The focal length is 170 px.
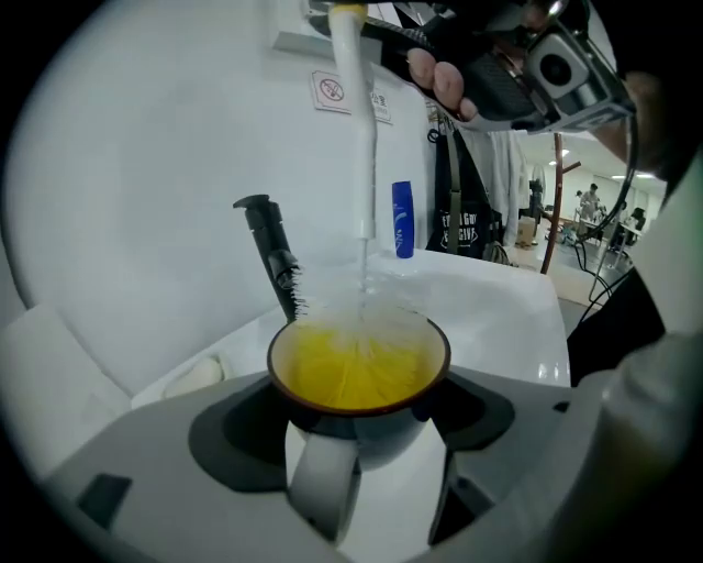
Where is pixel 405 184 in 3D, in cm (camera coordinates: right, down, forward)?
(11.4, -21.9, 32.4)

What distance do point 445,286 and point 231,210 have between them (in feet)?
1.297

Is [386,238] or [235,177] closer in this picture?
[235,177]

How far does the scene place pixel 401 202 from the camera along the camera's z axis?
1.131ft

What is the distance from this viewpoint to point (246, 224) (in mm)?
245

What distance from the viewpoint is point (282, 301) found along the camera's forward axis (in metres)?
0.229

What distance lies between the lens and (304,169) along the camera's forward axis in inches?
10.99

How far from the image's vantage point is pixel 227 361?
196mm

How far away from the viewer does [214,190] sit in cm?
19.6

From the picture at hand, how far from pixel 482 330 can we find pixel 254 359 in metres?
0.317

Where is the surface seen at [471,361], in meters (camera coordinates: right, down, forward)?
(0.138, 0.091, 0.159)

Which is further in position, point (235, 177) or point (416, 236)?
point (416, 236)

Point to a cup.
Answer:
[314,367]

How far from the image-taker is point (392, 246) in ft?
1.567

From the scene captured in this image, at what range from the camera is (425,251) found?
1.387 feet

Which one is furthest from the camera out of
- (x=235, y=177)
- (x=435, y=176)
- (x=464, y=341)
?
(x=435, y=176)

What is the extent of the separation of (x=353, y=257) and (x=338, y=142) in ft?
0.896

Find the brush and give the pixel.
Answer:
[359, 144]

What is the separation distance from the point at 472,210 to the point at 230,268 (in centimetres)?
65.7
